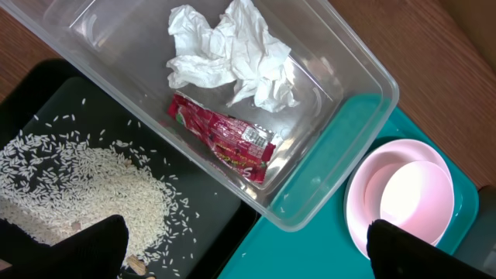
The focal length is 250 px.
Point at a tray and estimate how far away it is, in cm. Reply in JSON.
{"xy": [315, 252], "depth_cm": 35.6}
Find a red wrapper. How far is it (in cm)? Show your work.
Position in the image: (238, 142)
Opposite edges: (169, 114), (268, 160)
Apparent size = √((268 - 169)² + (160 - 114)²) = 109 px
Real size ≈ 12.7 cm
Depth = focal length · real size / apparent size = 250 · 12.7 / 109 = 29.1 cm
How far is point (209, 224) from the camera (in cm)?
31.9
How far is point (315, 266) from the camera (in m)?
0.357
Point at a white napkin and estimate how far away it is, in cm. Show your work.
Position in the image: (231, 53)
Opposite edges: (177, 56), (287, 56)
Apparent size = 287 - 177 = 110 px
Real size ≈ 11.9 cm
Depth = focal length · real size / apparent size = 250 · 11.9 / 110 = 27.0 cm
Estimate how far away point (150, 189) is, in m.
0.300
